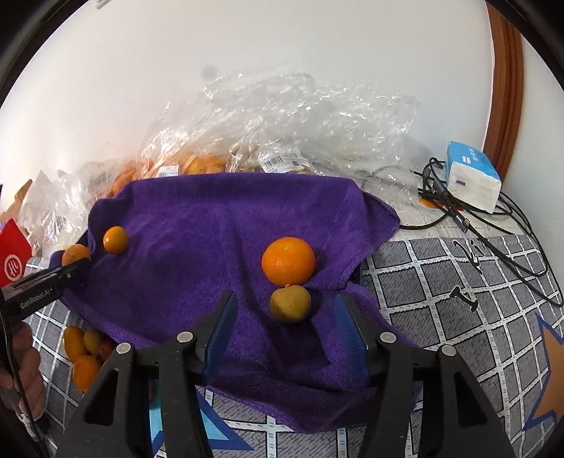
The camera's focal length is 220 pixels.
**With respect to the blue-white box at <465, 180>, where is the yellow-green fruit at <290, 302> in depth from the camera: farther or closer?
[A] closer
[B] farther**
[A]

**If the robot picked up the purple towel at <200, 233>, which way would it have to carry it in the image to reach the yellow-green fruit at <290, 302>, down or up?
[A] down
[B] up**
[A]

**Is the blue-white box at <465, 180> sitting left or right of the yellow-green fruit at <290, 302> in the photo?
[A] left
[B] right**
[B]

**From the camera's view, to reach the blue-white box at <465, 180>, which way must the orange at <288, 260> travel horizontally?
[A] right
[B] left**
[A]

